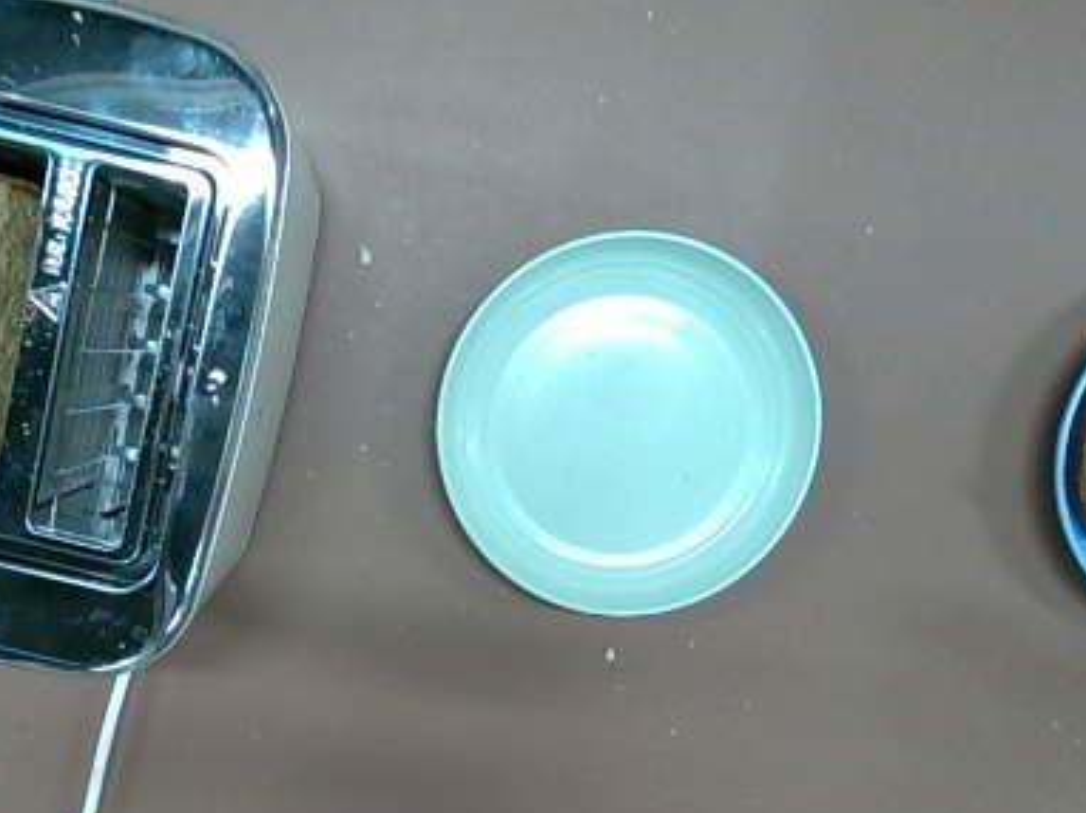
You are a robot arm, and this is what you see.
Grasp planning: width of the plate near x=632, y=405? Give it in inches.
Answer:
~7.8 in
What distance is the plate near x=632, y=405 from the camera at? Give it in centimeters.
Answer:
~58.5 cm
